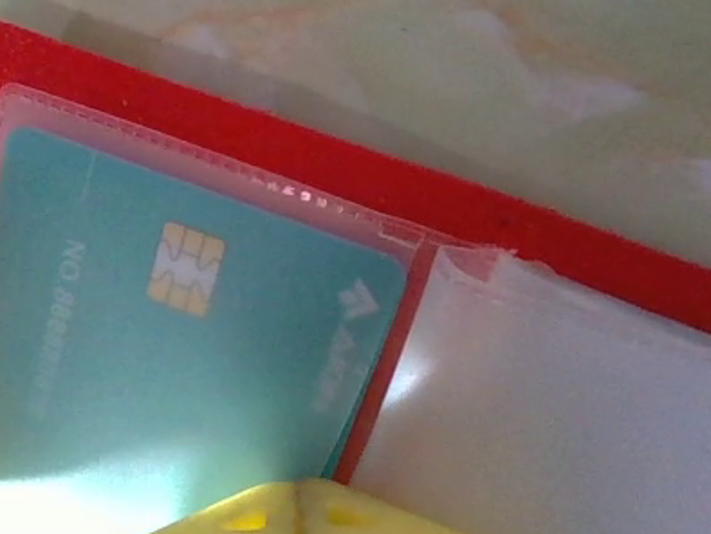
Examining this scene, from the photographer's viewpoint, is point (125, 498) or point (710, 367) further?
point (125, 498)

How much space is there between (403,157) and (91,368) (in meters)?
0.052

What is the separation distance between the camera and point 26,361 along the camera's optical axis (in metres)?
0.098

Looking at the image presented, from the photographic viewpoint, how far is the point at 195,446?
0.318 feet

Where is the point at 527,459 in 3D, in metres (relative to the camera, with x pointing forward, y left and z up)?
(0.088, -0.021, -0.023)

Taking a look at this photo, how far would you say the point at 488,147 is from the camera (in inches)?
3.28

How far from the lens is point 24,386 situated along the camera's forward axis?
0.327 ft

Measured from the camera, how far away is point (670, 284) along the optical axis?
8.1 centimetres

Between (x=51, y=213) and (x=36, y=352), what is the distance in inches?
0.83

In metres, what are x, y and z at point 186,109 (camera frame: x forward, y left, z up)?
(0.087, 0.021, 0.020)

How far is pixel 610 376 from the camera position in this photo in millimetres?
84

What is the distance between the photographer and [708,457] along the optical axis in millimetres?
84

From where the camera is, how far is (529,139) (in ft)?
0.269

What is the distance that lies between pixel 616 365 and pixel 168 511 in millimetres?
64

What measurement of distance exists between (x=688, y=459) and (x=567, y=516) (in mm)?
15

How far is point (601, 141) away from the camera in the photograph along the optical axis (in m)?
0.080

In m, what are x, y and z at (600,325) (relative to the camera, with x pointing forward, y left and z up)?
(0.083, -0.027, -0.007)
